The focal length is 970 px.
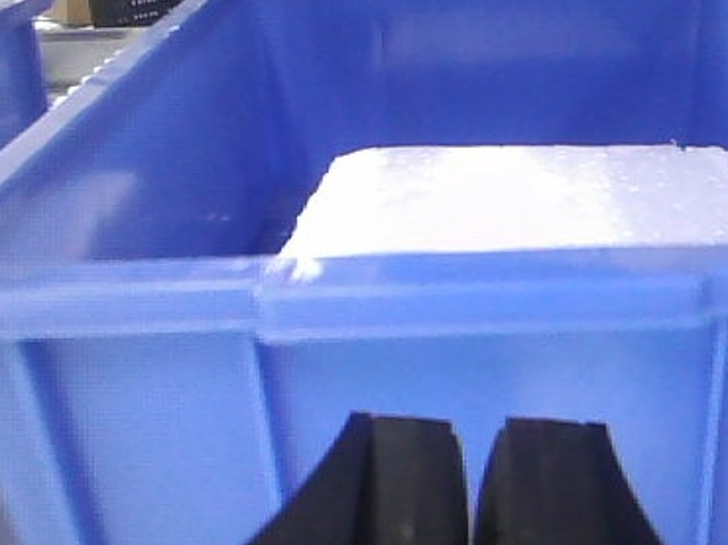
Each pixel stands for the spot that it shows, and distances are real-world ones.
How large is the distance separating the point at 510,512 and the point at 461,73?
62.2 centimetres

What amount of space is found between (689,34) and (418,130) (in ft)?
0.662

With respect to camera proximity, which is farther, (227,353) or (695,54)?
(695,54)

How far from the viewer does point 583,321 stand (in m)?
0.247

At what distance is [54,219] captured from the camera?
35.7cm

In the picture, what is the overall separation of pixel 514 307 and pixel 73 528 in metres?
0.157

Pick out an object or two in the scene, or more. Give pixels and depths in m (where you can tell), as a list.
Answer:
- blue crate (469, 335): 0.254 m
- white foam slab (526, 195)

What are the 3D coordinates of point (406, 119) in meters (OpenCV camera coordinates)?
(0.031, -0.112, 0.707)

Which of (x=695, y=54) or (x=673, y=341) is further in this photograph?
(x=695, y=54)

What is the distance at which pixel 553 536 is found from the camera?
89 millimetres

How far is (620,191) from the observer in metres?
0.516

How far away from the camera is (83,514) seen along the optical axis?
309mm

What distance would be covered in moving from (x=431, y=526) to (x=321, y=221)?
42.3cm

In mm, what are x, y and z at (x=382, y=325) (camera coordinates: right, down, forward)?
(5, 14, 252)

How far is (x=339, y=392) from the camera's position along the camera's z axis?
0.916 feet

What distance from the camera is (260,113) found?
688 mm

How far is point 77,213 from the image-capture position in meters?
0.377

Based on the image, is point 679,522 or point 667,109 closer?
point 679,522
